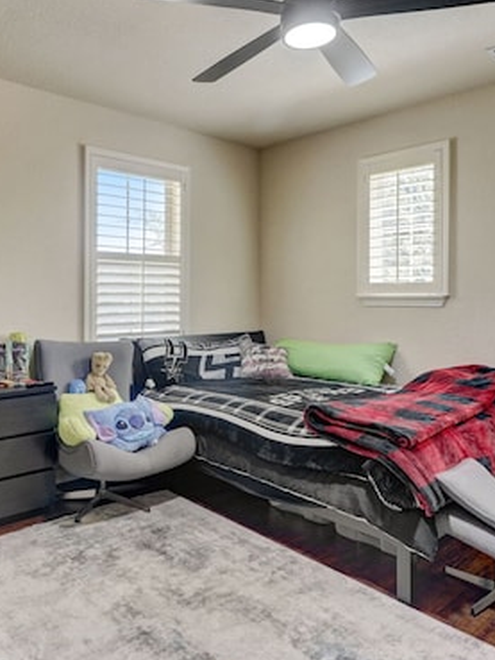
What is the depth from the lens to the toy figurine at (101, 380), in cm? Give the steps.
Edges: (95, 352), (106, 402)
True size across the view ~ 32.4 cm
Size in pixels = sqrt((106 - 95)**2 + (402 - 352)**2) = 51 px
Focal length ~ 540 px
Distance from the camera = focal length * true size / size in pixels = 540 * 32.4 / 51 = 343.1 cm
